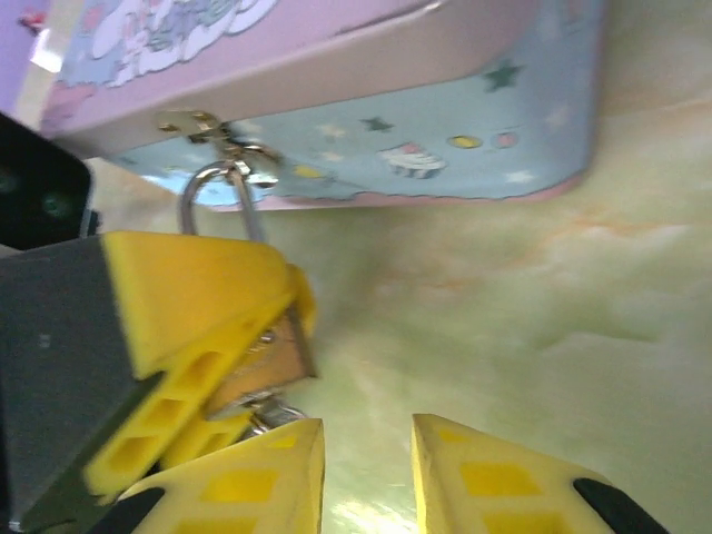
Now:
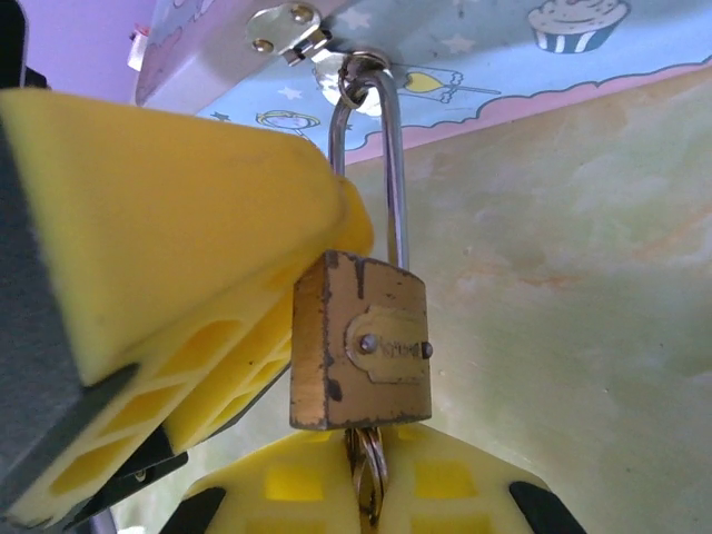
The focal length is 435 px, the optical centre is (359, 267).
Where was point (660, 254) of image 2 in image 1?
[524, 264]
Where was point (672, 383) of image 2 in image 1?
[532, 356]
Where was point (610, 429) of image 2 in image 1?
[491, 394]
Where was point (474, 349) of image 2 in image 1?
[391, 341]
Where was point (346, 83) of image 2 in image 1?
moved
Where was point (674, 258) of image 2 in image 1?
[533, 268]
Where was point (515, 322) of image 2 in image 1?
[423, 317]
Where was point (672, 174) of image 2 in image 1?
[532, 207]
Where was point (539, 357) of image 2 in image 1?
[441, 344]
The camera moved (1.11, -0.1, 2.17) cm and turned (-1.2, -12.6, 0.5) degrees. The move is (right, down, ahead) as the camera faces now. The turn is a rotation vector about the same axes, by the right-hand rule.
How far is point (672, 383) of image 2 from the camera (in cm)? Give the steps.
In image 1: (532, 356)
Lens distortion: small
With the camera's turn undone = (532, 356) rotated by (1.2, 12.6, -0.5) degrees = (655, 355)
Disparity in y = 355 - 383 = -28 px
Pixels from centre = 355 - 267 = 88 px
Depth = (focal length * move down - pixels from centre * move ahead) / disparity = (435 * (-0.1) - 88 * 2.17) / (-28) = (-43.5 - 190.96) / (-28) = -234.46 / (-28) = 8.4 cm
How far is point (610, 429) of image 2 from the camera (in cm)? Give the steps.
In image 1: (491, 394)
Lens distortion: small
With the camera's turn undone = (491, 394) rotated by (1.2, 12.6, -0.5) degrees = (605, 394)
Disparity in y = 394 - 429 = -35 px
Pixels from centre = 394 - 267 = 127 px
Depth = (focal length * move down - pixels from centre * move ahead) / disparity = (435 * (-0.1) - 127 * 2.17) / (-35) = (-43.5 - 275.59) / (-35) = -319.09 / (-35) = 9.1 cm
